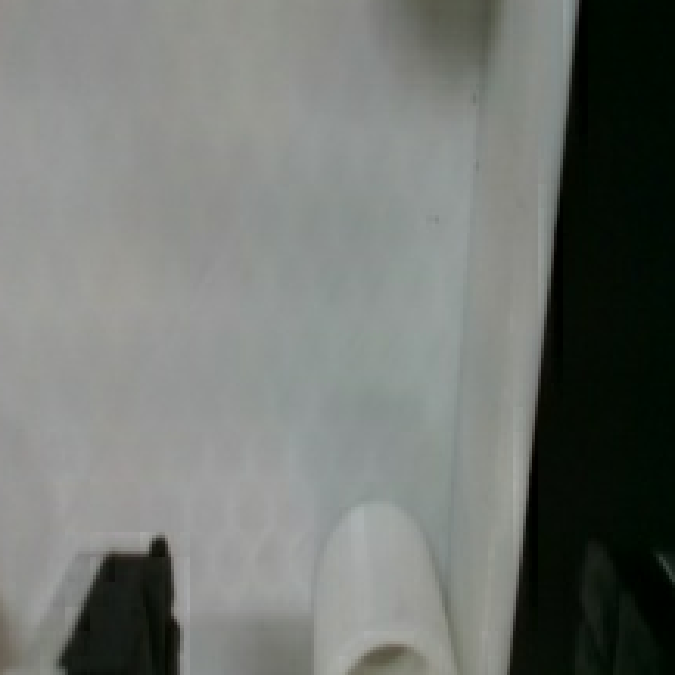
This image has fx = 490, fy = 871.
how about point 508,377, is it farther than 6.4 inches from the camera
No.

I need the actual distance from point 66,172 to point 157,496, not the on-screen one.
Roughly 1.9 inches.

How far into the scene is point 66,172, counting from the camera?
Roughly 4.3 inches.

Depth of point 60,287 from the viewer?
Roughly 4.5 inches.

